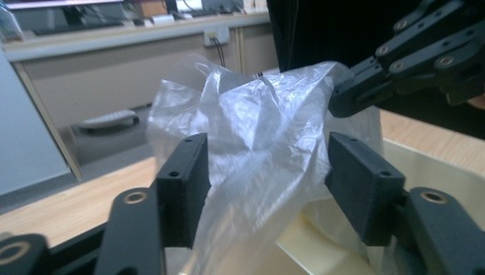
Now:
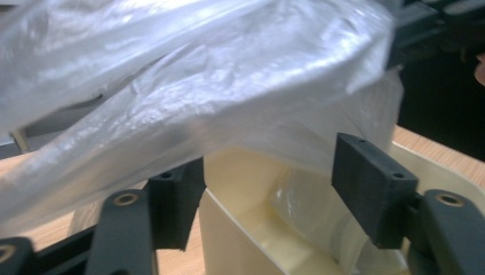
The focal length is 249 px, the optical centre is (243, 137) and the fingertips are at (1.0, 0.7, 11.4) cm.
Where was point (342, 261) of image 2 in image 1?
[371, 262]
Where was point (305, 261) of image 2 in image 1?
[341, 263]
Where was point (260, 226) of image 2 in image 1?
[296, 232]
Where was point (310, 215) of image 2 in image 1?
[334, 220]
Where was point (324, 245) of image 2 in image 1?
[353, 247]
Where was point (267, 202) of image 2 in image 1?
[302, 211]
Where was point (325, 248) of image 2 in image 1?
[355, 249]
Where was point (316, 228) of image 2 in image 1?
[341, 230]
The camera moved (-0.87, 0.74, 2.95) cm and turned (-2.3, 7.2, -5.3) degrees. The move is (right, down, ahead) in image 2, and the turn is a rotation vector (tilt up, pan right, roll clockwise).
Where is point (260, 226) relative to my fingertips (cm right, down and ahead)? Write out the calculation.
In image 1: (296, 232)
Lens distortion: small
With the camera's turn undone = (296, 232) rotated by (2.3, -7.2, 5.3) degrees = (255, 222)
Parallax in x = 255 - 260 = -5 px, too small to triangulate
Depth: about 32.1 cm
Right of the camera = (x - centre x) * depth / focal length = (260 - 243) * 32.1 / 249 = 2.2 cm
Down from the camera = (y - centre y) * depth / focal length = (226 - 137) * 32.1 / 249 = 11.5 cm
Offset = (right, down, depth) - fingertips = (2.2, 11.5, 32.1) - (1.0, 0.7, 11.4) = (1.2, 10.8, 20.7) cm
Between the fingers? no
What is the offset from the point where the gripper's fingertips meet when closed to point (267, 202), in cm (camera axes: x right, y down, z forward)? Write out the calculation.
In image 1: (302, 211)
Lens distortion: small
With the camera's turn undone = (302, 211) rotated by (2.3, -7.2, 5.3) degrees = (263, 202)
Parallax in x = 263 - 267 = -4 px, too small to triangulate
Depth: about 33.0 cm
Right of the camera = (x - centre x) * depth / focal length = (267 - 243) * 33.0 / 249 = 3.2 cm
Down from the camera = (y - centre y) * depth / focal length = (202 - 137) * 33.0 / 249 = 8.6 cm
Offset = (right, down, depth) - fingertips = (3.2, 8.6, 33.0) - (1.0, 0.7, 11.4) = (2.2, 7.9, 21.6) cm
Between the fingers? no
